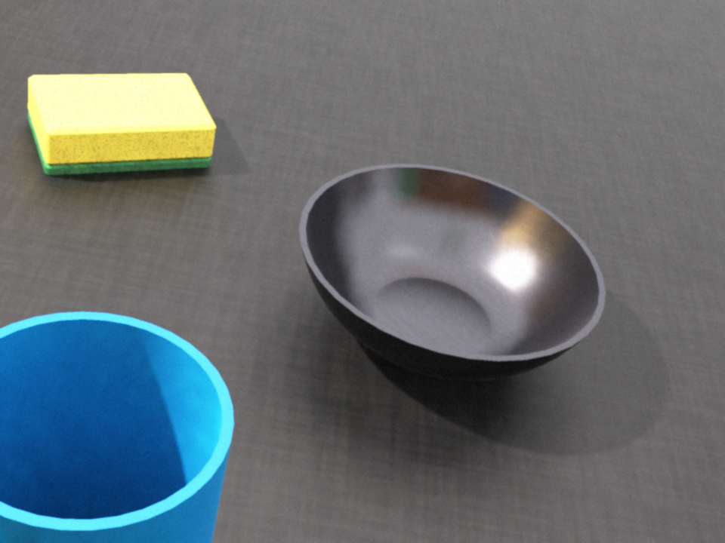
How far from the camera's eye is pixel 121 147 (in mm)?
538

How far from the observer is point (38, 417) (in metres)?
0.311

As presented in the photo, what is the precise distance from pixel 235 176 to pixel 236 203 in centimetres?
2.6

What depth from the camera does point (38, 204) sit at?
0.513 m

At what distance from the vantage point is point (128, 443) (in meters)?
0.324

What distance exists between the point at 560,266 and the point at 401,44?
289 mm

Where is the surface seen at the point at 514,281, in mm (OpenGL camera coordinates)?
(76, -5, -522)

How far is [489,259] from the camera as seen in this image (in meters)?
0.531

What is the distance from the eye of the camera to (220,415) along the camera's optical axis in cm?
27.8

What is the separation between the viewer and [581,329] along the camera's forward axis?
457 mm

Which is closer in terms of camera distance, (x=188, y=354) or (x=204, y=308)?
(x=188, y=354)

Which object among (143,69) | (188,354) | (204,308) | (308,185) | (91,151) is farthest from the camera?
(143,69)

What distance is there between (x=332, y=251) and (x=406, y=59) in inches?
10.49

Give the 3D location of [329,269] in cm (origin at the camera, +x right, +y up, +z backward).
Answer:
(-1.6, 0.1, -49.2)

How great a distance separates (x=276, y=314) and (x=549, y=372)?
0.132 meters

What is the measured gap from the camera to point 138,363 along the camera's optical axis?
0.303 meters
